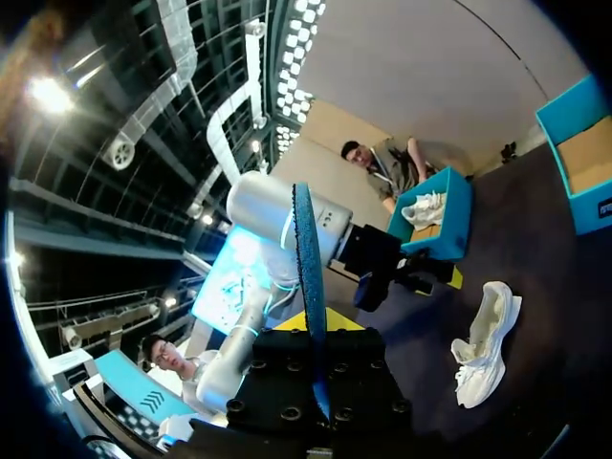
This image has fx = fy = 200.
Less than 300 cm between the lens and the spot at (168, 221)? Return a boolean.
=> false
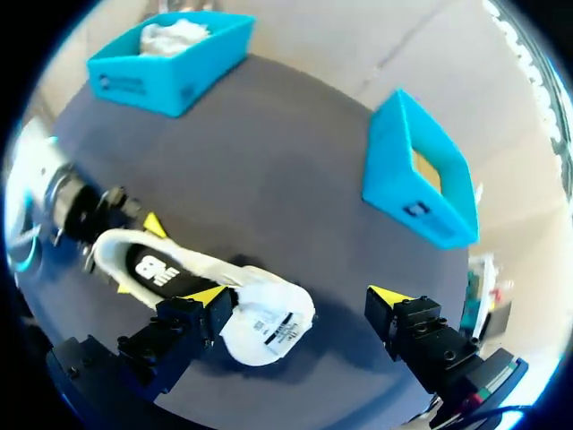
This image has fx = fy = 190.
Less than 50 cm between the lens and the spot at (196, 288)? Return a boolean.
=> true
